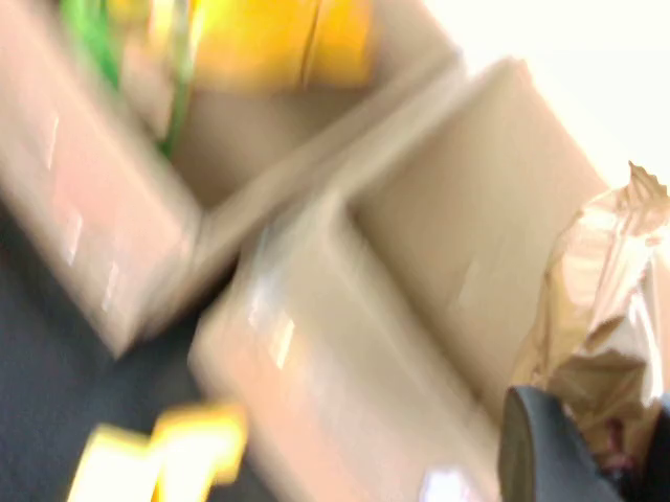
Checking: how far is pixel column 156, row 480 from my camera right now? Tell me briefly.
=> About 351 mm.
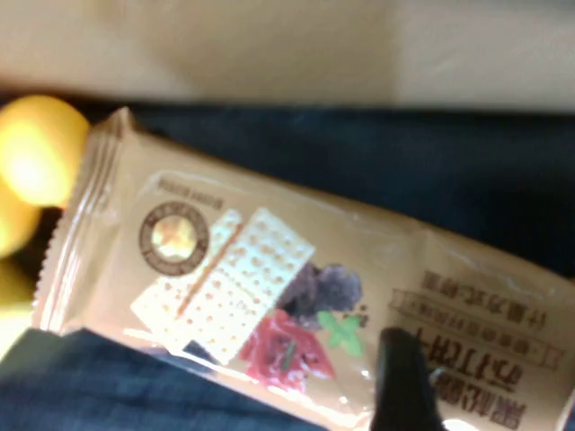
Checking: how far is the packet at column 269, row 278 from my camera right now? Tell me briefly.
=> About 120 mm.
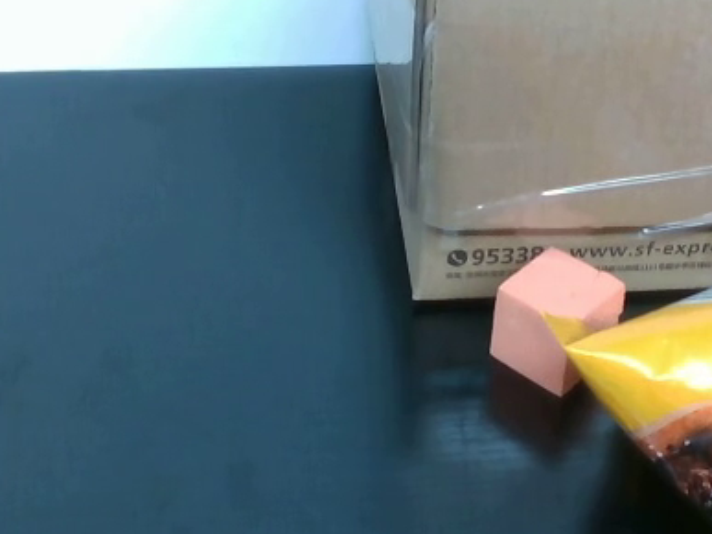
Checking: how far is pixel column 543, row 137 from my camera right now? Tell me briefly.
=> About 410 mm.
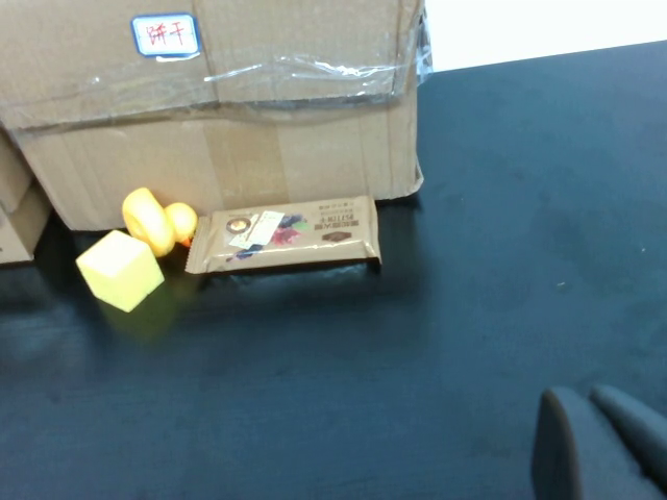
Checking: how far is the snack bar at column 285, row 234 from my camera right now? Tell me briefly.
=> About 450 mm.
